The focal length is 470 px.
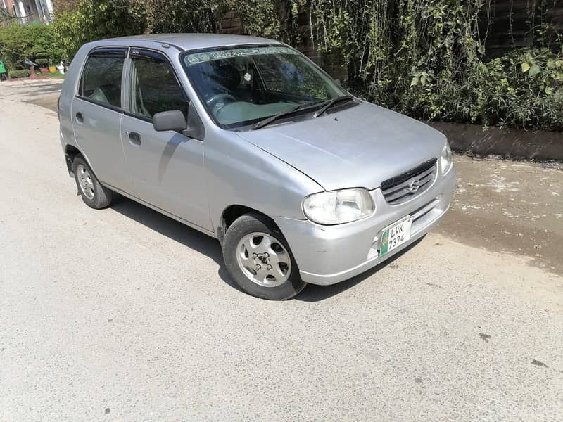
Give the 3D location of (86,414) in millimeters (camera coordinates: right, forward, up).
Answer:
(-1085, 2605, -1132)

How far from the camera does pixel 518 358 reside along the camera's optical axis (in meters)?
2.80

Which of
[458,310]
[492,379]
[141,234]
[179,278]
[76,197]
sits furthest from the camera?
[76,197]

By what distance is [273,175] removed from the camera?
3080 mm

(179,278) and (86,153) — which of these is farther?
(86,153)

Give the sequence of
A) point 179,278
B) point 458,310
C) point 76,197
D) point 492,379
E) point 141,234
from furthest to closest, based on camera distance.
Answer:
point 76,197
point 141,234
point 179,278
point 458,310
point 492,379

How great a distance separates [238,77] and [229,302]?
74.4 inches

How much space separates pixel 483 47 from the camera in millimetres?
6082

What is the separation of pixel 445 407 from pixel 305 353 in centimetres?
87

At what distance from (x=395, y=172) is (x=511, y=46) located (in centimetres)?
446

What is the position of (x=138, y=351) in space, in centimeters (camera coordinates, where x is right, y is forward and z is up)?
(-93, 307, -92)

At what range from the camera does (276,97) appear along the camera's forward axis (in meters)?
4.13

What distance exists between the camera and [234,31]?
408 inches

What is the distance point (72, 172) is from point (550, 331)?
5.13 m

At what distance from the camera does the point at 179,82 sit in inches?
147

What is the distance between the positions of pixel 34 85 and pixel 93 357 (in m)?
20.7

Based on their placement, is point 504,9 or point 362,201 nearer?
point 362,201

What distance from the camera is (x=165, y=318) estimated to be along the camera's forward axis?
340cm

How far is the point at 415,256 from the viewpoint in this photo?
4043 mm

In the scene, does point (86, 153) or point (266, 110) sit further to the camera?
point (86, 153)

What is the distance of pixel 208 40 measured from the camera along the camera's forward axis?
4.21 meters

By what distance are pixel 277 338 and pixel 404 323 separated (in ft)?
2.82

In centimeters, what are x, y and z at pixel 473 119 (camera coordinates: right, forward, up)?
(249, 607, 118)
